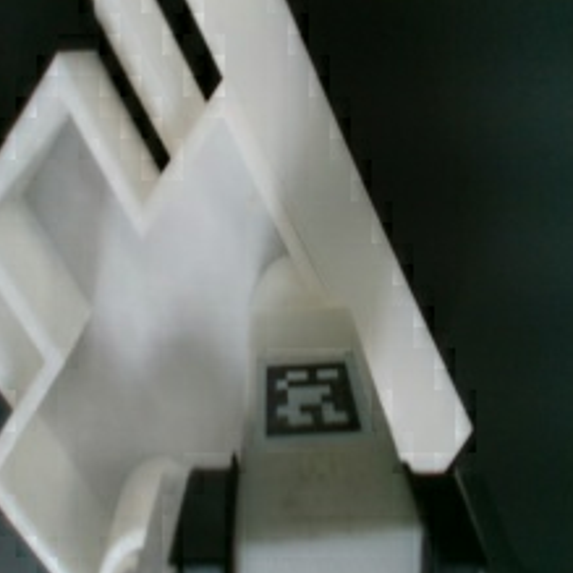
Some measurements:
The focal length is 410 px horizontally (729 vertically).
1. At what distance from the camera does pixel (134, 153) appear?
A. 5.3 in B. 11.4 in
A
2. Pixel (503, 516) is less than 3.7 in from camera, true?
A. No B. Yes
A
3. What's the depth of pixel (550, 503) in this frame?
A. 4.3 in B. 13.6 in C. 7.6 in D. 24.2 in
C
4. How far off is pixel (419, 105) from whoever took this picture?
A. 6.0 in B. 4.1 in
A
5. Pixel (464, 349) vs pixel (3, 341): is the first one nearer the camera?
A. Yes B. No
B
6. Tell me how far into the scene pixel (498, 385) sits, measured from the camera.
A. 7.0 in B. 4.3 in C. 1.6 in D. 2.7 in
A
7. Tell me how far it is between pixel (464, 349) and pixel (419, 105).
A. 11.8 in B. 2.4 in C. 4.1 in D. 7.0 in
B
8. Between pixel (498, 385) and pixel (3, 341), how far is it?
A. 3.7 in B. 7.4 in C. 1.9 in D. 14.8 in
B
